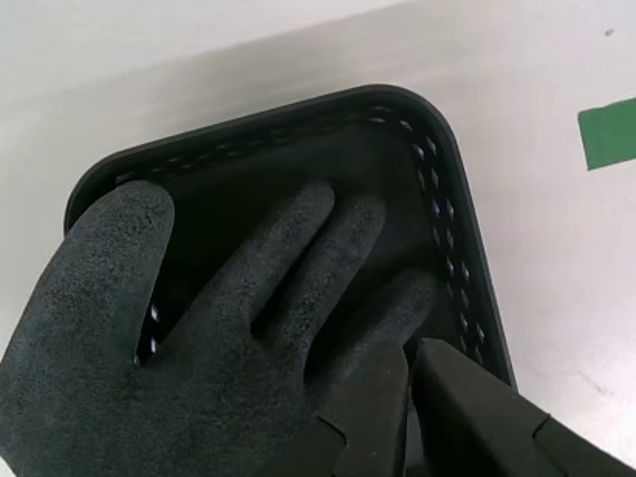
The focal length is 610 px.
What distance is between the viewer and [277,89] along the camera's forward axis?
0.25 m

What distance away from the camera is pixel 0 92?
0.25 metres

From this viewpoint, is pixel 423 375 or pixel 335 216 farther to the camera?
pixel 335 216

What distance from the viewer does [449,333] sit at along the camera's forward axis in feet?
0.78

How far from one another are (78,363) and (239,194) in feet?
0.38

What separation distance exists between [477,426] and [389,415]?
0.034 feet

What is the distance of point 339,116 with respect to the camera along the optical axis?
0.713 ft

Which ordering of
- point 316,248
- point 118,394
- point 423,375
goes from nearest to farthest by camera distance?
point 423,375
point 118,394
point 316,248

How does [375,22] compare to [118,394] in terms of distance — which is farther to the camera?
[375,22]

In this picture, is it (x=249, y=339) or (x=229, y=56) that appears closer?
(x=249, y=339)

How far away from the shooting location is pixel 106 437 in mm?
148

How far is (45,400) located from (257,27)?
0.17 metres

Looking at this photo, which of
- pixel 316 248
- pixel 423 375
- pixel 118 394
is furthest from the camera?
pixel 316 248

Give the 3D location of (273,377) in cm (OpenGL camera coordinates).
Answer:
(-1.3, -4.0, -17.3)

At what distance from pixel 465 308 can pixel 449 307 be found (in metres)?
0.01

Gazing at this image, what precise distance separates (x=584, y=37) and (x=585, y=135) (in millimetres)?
40

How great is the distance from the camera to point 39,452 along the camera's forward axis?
14.2 centimetres

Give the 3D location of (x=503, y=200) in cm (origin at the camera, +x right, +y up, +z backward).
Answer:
(7.7, 1.6, -24.9)

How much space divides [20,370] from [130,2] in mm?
165

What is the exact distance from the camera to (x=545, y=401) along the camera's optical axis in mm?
253

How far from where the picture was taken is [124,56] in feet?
0.82

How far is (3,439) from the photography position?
0.14m

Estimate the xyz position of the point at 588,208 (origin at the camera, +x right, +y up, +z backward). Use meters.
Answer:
(0.114, 0.013, -0.249)
